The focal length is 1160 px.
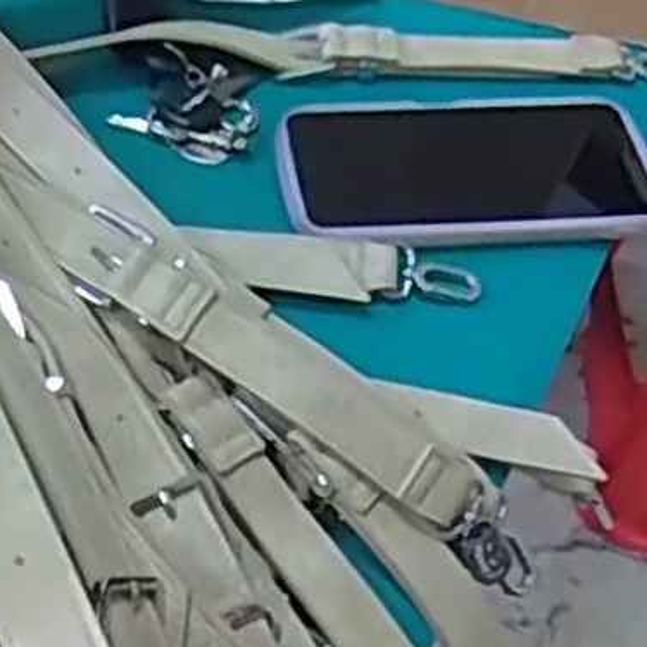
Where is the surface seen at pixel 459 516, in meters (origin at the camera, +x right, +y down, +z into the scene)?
(0.049, 0.070, 0.424)

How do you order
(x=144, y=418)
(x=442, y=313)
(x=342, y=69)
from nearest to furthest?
(x=144, y=418)
(x=442, y=313)
(x=342, y=69)

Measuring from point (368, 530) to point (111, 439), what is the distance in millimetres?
98

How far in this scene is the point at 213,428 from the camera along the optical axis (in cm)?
41.0

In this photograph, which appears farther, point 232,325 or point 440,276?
point 440,276

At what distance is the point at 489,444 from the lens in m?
0.45

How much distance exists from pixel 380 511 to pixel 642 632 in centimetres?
96.6

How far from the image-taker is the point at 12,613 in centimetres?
27.8

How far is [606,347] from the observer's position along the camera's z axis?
1.23 metres

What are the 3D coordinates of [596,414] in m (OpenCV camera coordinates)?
(0.275, 0.094, 1.215)

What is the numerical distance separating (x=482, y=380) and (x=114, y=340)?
0.17 metres

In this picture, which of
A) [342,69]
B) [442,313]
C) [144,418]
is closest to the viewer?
[144,418]

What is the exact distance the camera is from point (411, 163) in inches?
22.53

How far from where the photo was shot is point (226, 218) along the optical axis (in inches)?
20.60

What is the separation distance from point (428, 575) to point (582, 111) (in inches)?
10.40

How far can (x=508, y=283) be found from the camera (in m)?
0.52

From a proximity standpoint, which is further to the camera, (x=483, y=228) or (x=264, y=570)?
(x=483, y=228)

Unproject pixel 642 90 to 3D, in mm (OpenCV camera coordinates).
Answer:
(159, -116, 609)

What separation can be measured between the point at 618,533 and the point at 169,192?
0.89 metres

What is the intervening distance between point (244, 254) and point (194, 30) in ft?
0.48

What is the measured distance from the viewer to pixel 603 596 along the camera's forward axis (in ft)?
4.21

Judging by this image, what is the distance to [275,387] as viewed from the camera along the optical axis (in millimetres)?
409

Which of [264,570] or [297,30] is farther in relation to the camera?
[297,30]
